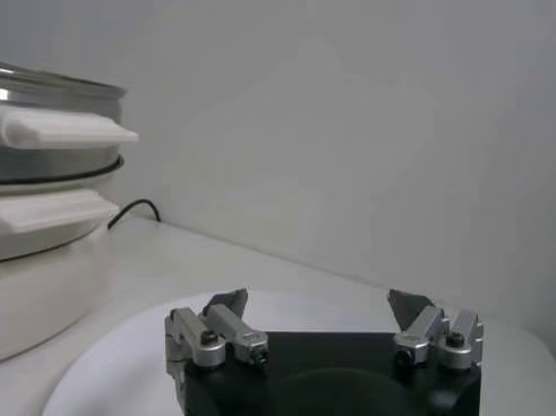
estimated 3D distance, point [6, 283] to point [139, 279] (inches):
7.0
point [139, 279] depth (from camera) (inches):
17.1
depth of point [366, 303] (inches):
18.4
